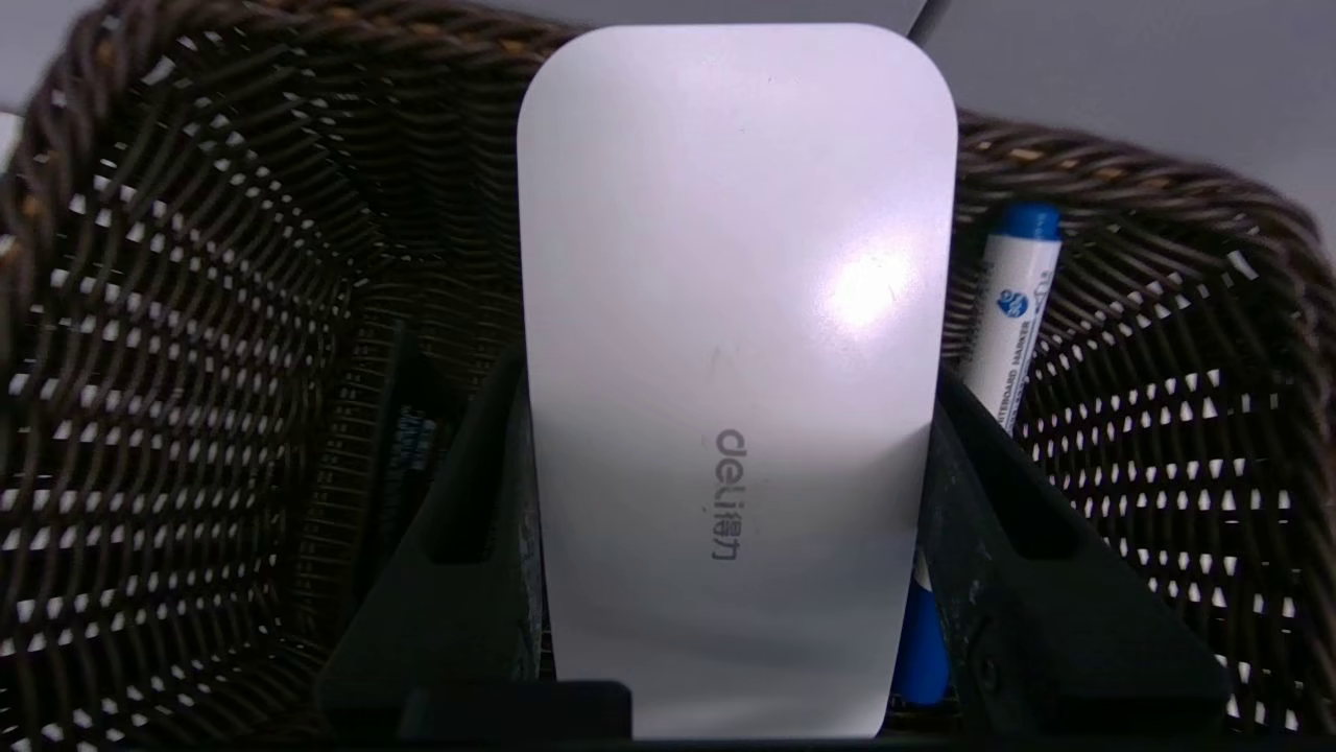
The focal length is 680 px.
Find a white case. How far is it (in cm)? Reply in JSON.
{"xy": [739, 147], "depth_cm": 9.7}
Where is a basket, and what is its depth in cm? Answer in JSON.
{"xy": [257, 189], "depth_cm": 18.5}
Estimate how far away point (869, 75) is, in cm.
9.3
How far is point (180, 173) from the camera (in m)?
0.164
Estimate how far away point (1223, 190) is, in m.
0.158
